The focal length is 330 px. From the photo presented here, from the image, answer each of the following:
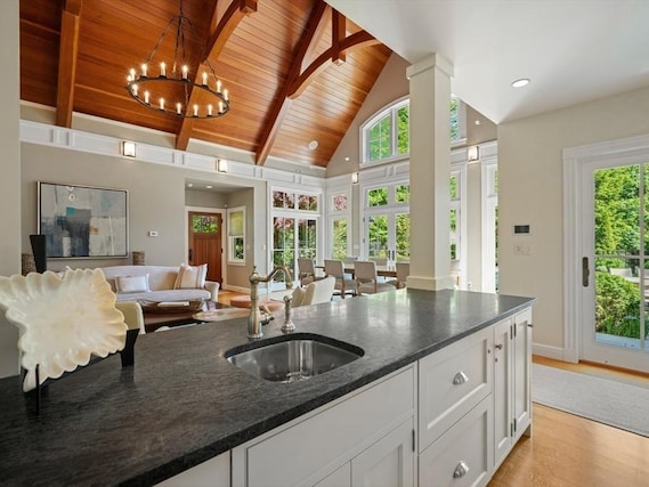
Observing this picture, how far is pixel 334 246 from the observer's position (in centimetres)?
859

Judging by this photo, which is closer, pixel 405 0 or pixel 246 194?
pixel 405 0

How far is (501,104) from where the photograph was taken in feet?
9.91

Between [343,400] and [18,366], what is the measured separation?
2.86ft

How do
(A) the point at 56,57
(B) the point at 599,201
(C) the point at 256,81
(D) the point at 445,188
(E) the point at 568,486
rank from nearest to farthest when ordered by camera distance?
(E) the point at 568,486
(D) the point at 445,188
(B) the point at 599,201
(A) the point at 56,57
(C) the point at 256,81

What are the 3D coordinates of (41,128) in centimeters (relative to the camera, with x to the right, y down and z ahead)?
(-432, -176, 517)

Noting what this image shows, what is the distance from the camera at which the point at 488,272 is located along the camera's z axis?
17.9 feet

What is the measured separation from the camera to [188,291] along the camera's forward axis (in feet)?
16.8

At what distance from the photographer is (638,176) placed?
2797mm

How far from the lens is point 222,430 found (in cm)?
63

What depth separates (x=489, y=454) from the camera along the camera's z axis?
1521 millimetres

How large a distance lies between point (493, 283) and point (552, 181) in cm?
270

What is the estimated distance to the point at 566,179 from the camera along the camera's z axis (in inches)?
122

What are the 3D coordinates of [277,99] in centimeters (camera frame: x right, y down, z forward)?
(-94, -292, 667)

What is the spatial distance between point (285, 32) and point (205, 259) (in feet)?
18.3

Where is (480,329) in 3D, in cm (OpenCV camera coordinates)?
(68, 37, 140)

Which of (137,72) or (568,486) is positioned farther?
(137,72)

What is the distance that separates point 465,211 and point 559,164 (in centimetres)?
259

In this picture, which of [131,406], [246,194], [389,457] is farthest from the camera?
[246,194]

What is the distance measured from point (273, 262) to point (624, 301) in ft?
21.3

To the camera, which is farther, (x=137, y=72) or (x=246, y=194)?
(x=246, y=194)

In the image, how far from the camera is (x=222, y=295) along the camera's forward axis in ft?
25.4

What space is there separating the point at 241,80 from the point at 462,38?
499 cm
